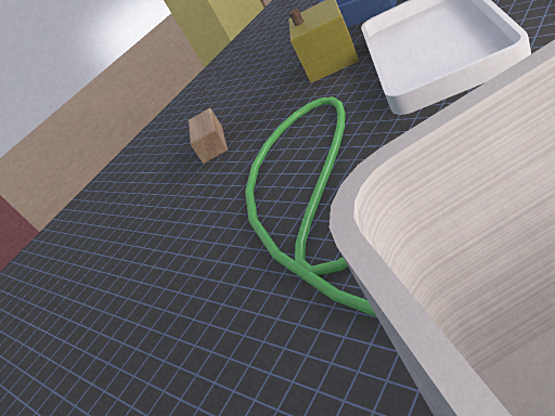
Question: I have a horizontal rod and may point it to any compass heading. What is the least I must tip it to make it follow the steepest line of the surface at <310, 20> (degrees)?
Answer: 0

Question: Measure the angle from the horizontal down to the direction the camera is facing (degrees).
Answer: 34

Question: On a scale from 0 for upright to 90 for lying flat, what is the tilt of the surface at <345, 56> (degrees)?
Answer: 0

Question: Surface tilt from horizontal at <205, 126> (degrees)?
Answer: 0

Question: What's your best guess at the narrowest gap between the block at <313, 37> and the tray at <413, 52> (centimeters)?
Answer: 1.2

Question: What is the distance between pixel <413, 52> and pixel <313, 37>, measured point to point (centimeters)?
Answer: 9.1

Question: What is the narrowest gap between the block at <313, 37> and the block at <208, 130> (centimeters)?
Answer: 9.7

